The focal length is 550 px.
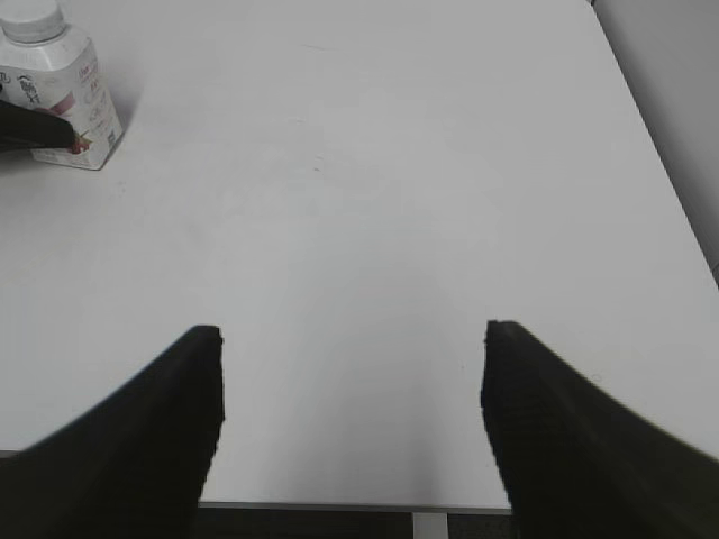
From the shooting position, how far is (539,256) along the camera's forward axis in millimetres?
447

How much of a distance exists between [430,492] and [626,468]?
285 mm

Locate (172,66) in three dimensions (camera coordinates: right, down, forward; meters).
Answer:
(-0.188, -0.180, 0.549)

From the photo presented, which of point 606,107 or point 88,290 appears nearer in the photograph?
point 88,290

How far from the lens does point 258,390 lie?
0.356 m

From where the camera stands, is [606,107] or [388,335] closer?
[388,335]

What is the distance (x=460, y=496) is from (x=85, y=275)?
29.2cm

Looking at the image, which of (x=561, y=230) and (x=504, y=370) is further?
(x=561, y=230)

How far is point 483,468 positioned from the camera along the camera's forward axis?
340 mm

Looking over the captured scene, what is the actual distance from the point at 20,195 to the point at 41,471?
0.431 metres

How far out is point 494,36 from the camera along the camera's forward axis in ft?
2.102

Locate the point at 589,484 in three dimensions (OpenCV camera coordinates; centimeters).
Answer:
(3.0, 3.2, 7.4)

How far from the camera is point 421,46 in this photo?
615mm

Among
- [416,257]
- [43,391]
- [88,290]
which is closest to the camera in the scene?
[43,391]

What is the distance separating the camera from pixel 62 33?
39.3 centimetres

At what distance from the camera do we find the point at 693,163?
20.92 inches

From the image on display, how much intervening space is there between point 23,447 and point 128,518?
1.012ft

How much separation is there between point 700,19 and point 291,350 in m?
0.521

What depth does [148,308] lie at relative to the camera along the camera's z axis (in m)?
0.385

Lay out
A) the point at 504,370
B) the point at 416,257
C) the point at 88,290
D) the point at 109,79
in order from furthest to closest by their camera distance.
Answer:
1. the point at 109,79
2. the point at 416,257
3. the point at 88,290
4. the point at 504,370

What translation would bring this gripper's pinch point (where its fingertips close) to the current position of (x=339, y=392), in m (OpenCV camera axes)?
(-0.013, 0.069, 0.239)

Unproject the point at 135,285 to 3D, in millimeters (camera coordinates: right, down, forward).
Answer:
(-161, 27, 395)

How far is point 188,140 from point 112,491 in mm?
454

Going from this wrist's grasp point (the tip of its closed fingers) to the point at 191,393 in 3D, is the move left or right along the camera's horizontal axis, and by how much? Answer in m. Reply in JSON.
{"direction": "left", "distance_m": 0.029}

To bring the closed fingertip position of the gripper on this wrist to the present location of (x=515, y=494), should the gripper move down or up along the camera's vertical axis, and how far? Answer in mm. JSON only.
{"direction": "down", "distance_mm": 21}

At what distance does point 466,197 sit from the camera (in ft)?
1.576

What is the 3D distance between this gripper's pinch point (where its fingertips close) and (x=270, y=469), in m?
0.238
